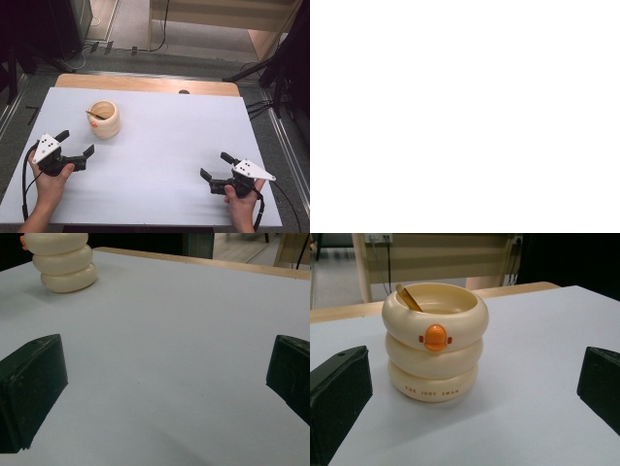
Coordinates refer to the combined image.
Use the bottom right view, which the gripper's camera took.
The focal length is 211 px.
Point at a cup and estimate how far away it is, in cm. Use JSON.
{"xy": [435, 341], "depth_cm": 16.7}
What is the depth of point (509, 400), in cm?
23.4
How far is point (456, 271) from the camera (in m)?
1.686
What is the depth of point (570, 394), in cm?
25.0
